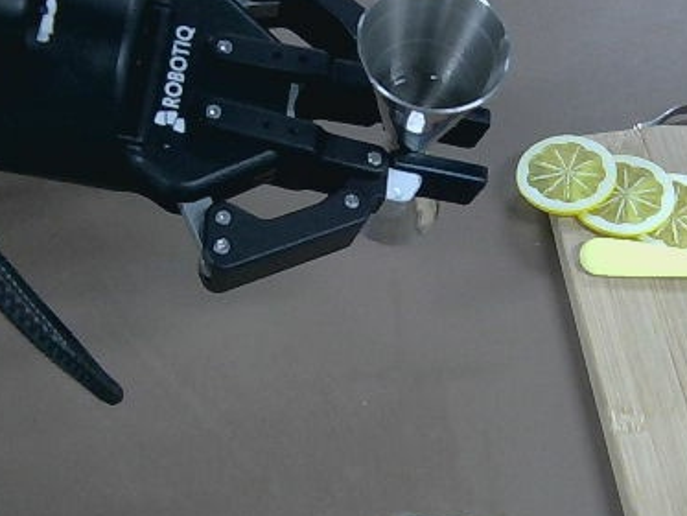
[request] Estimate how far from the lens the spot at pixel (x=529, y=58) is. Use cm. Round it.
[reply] Approximately 58cm.
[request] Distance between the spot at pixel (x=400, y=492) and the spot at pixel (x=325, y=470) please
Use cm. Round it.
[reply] Approximately 4cm.
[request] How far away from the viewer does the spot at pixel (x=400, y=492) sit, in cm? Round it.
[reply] Approximately 44cm.
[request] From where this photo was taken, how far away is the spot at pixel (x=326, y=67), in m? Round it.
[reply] Approximately 0.29m.
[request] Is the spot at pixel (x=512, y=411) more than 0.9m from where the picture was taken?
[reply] No.
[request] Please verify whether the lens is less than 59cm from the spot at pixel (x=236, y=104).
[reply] Yes.
